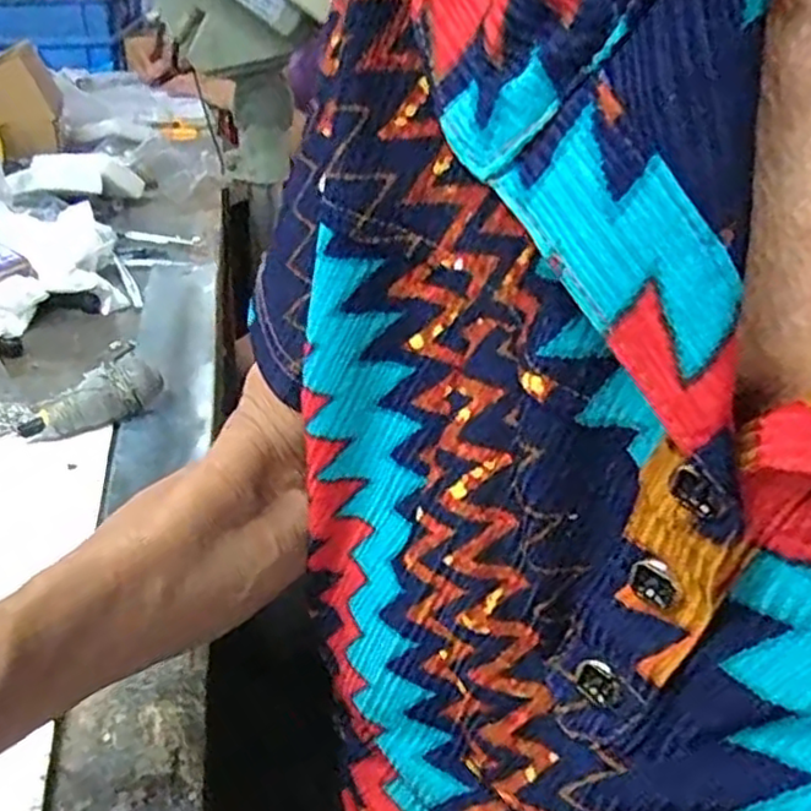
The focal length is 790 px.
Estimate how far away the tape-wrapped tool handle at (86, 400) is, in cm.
44.0
